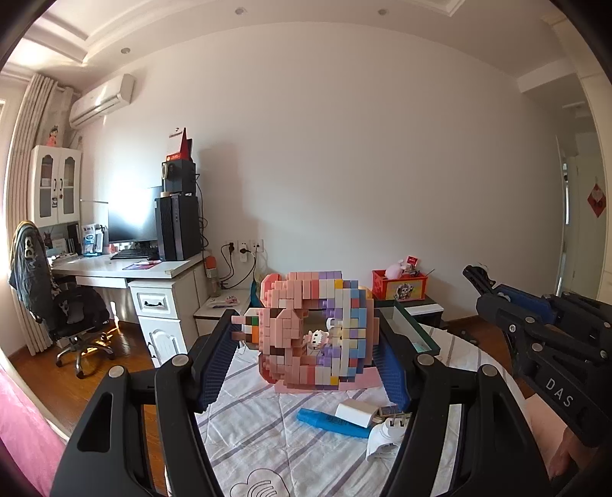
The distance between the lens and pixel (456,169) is 1.465 metres.
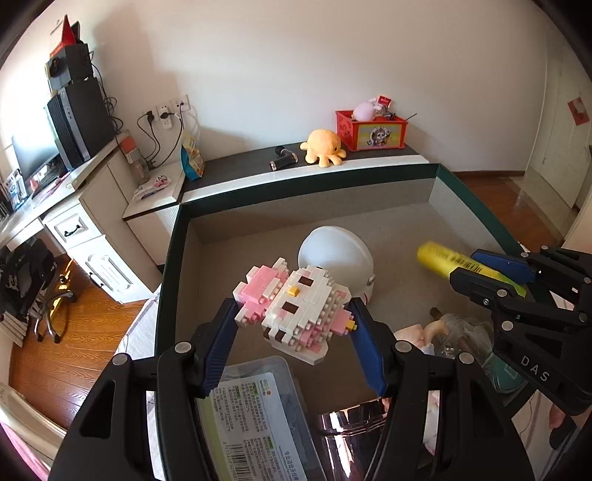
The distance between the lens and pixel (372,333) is 0.085 metres.
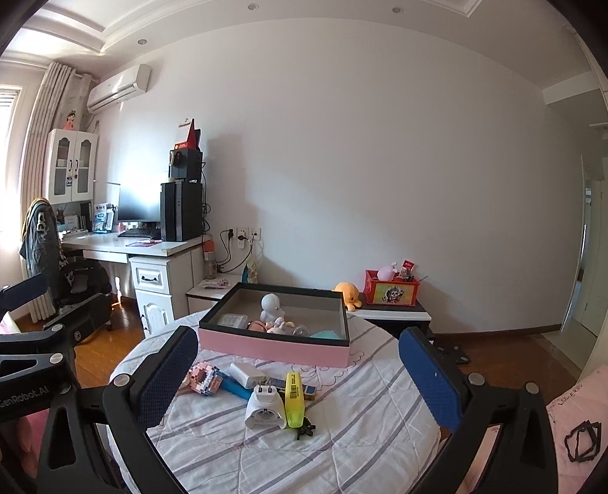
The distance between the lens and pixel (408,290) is 1.397 metres.
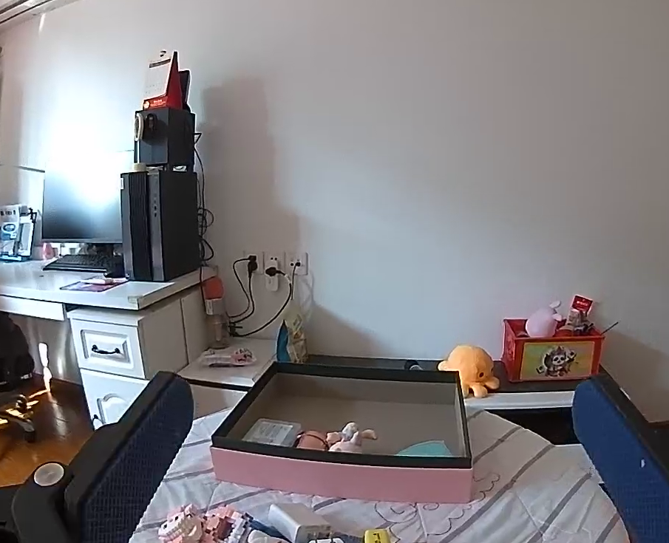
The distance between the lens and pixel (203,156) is 1.721 metres.
